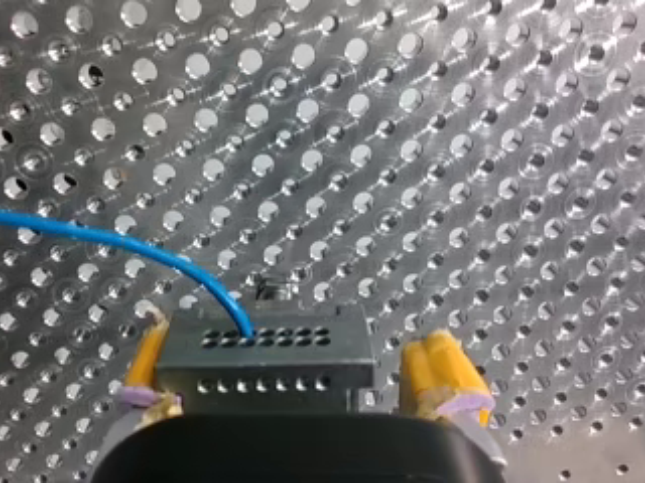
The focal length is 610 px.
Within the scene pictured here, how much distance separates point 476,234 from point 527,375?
79 millimetres

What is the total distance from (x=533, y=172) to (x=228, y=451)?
0.685ft

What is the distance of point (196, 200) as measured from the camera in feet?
0.82

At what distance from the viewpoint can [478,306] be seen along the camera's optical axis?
0.907 ft

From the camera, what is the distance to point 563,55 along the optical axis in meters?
0.24

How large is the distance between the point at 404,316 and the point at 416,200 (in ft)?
0.18

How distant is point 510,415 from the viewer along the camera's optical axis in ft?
0.99

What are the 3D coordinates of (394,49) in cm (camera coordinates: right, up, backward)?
(2.7, 7.2, -23.2)

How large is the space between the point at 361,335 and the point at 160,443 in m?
0.06

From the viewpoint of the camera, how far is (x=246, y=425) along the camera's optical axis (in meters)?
0.08

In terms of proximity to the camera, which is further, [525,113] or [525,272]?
[525,272]

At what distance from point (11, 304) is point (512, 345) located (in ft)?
0.75

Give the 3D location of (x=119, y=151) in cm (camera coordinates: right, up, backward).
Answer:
(-8.0, 3.6, -23.9)

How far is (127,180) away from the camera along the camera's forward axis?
24.3 cm

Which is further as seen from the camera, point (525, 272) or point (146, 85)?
point (525, 272)

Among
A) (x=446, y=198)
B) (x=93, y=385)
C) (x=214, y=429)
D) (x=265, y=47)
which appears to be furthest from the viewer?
(x=93, y=385)

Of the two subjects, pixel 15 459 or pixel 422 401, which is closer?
pixel 422 401

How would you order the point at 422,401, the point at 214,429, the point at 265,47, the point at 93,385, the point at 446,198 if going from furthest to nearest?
the point at 93,385 → the point at 446,198 → the point at 265,47 → the point at 422,401 → the point at 214,429

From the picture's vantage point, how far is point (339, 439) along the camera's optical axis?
0.08 m

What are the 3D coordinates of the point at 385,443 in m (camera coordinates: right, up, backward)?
(0.009, -0.027, -0.082)

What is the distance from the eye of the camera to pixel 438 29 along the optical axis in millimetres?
230

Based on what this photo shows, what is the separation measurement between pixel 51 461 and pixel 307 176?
0.638 feet

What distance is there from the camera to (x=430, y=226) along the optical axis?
26.0 cm
